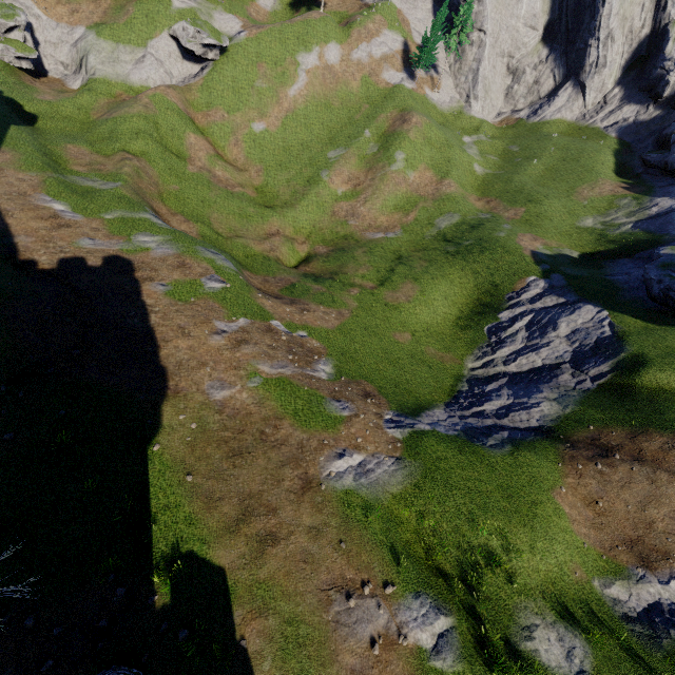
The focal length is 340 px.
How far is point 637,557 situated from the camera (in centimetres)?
1606

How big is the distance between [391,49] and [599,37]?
31.7 metres

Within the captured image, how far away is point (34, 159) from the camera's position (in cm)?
2930

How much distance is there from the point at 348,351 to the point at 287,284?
10798 mm

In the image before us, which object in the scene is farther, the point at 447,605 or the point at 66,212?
the point at 66,212

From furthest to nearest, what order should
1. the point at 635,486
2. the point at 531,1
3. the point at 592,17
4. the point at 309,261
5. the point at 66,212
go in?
the point at 531,1 > the point at 592,17 > the point at 309,261 > the point at 66,212 > the point at 635,486

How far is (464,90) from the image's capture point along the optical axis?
59000 mm

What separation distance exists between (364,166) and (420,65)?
20982 millimetres

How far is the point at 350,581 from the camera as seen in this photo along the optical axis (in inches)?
515

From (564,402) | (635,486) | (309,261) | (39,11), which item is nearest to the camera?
(635,486)

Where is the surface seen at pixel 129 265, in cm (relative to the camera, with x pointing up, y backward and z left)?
(509, -2378, 1468)

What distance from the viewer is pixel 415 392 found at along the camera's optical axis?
25594 millimetres

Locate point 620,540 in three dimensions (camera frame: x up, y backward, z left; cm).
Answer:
(-1002, -1666, -1398)

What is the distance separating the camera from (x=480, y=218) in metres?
43.6

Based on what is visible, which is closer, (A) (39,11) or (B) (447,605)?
(B) (447,605)

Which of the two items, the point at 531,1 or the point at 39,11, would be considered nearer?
the point at 39,11

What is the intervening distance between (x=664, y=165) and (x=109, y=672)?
68.7 metres

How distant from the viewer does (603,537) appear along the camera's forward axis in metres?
16.7

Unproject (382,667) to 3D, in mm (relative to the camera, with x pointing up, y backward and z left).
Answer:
(-11055, -11320, -1503)

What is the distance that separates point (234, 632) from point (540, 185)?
192 feet

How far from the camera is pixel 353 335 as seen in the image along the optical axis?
29.0 meters

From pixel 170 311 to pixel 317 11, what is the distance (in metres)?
59.4

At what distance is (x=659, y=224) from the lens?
39250mm
